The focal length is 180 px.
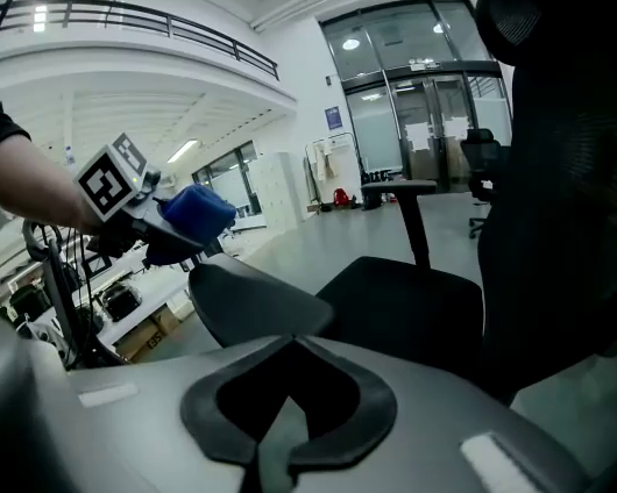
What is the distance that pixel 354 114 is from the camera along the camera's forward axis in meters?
3.113

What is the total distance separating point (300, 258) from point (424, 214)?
1.957 metres

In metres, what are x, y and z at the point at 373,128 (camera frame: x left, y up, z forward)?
(-1.346, 2.408, 3.118)

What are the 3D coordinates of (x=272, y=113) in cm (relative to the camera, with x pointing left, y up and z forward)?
(75.2, 298.7, 332.6)

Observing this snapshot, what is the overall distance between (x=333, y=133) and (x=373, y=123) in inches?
33.32

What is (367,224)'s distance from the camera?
8.444 ft

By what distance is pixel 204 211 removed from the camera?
8.28 inches

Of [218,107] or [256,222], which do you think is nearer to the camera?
[218,107]

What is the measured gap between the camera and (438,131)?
2.656 meters

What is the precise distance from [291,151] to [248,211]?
2.479 m

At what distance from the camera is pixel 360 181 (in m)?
3.366

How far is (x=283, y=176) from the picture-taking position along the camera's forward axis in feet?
11.919

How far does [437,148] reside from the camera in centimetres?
280.6

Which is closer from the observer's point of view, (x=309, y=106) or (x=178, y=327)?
(x=178, y=327)

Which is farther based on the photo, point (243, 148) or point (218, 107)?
point (243, 148)

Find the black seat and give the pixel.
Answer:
(406, 301)

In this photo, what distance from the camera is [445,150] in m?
2.759

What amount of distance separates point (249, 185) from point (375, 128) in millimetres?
3629
